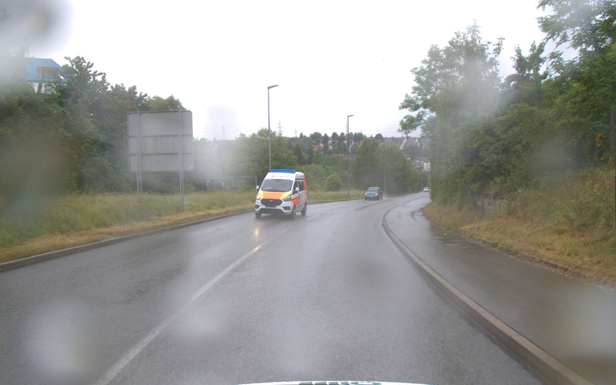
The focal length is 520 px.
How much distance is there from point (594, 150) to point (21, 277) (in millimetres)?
14465

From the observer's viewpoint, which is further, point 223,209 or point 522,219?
point 223,209

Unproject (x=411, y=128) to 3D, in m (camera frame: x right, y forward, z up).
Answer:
(7.08, 37.16, 4.19)

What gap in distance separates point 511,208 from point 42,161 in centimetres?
2976

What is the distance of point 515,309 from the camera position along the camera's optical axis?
639 centimetres

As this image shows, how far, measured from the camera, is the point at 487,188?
20.0 meters

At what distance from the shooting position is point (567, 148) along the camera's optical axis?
1675 centimetres

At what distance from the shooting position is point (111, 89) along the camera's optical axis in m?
48.7

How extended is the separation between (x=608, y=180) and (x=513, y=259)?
300 centimetres

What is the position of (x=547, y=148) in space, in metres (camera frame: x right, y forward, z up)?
(7.55, 16.65, 1.24)

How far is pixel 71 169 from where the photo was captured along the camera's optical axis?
120ft

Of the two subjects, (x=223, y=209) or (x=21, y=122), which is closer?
(x=223, y=209)

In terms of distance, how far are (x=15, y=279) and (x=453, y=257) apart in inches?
326

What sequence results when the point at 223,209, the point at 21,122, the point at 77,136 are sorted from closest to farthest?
the point at 223,209, the point at 21,122, the point at 77,136

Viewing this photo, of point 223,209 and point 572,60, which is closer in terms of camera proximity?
point 572,60

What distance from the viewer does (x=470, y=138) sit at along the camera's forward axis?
20.4 meters

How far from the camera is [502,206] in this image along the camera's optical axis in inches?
638

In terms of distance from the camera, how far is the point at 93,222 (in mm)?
15204

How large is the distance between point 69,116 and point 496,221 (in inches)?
1178

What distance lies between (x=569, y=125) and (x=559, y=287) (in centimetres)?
836

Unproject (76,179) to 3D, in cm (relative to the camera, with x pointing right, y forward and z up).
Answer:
(-1652, 3623, 66)

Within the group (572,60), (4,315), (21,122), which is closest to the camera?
(4,315)

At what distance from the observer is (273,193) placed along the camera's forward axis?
86.0ft
